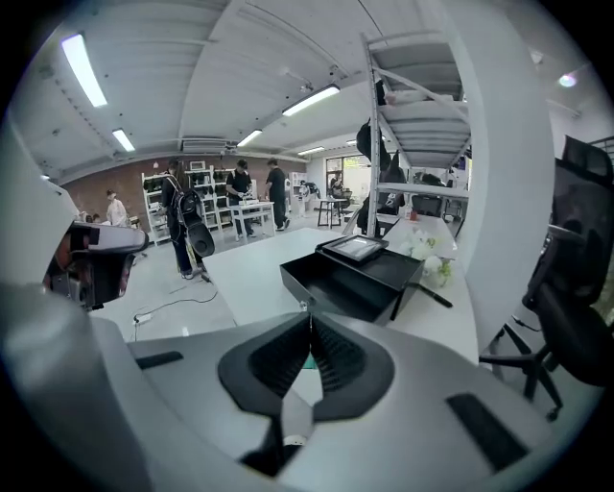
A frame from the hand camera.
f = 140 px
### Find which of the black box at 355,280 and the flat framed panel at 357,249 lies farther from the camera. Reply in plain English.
That's the flat framed panel.

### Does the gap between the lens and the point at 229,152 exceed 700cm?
no

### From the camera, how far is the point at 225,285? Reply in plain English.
I'd say 35cm.

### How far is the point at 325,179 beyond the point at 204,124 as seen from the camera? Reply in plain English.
The point at 325,179 sits 262cm further back.

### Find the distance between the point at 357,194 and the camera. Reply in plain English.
Maybe 451cm.

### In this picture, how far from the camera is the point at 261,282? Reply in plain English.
Depth: 37cm.

